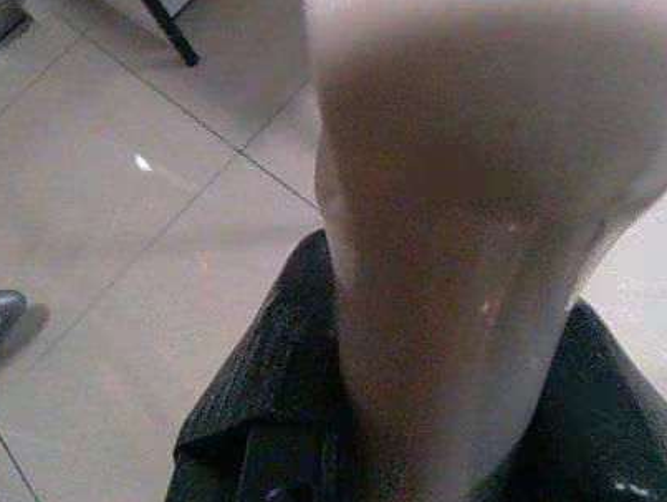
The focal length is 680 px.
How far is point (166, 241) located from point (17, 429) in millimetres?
327

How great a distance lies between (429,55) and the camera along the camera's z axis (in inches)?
2.37

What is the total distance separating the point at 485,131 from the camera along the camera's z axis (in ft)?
0.197

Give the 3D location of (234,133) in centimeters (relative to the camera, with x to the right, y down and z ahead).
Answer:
(-15.2, -18.1, 104.4)

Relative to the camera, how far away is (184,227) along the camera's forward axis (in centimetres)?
100.2

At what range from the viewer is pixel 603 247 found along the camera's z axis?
6.2cm

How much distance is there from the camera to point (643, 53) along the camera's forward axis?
0.059 meters

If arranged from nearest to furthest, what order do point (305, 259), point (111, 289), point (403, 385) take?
point (403, 385)
point (305, 259)
point (111, 289)

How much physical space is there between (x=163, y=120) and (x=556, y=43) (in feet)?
3.630

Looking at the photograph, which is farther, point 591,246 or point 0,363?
point 0,363

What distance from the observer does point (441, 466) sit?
0.064 metres

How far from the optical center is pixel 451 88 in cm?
6.0

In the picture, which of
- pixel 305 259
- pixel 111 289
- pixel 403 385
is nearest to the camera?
pixel 403 385

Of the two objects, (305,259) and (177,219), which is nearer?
(305,259)

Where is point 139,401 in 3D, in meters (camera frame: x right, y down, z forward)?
(-0.255, 0.199, 0.911)

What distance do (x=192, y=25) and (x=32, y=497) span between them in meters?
0.777

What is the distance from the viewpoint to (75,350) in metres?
0.978

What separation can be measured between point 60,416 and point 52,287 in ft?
0.664

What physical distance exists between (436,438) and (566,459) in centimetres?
1.1

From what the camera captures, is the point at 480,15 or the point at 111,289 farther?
the point at 111,289

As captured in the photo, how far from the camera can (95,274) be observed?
1.022 meters

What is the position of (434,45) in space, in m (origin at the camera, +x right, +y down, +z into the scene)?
(0.009, -0.018, 0.060)

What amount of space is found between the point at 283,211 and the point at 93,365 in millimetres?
339
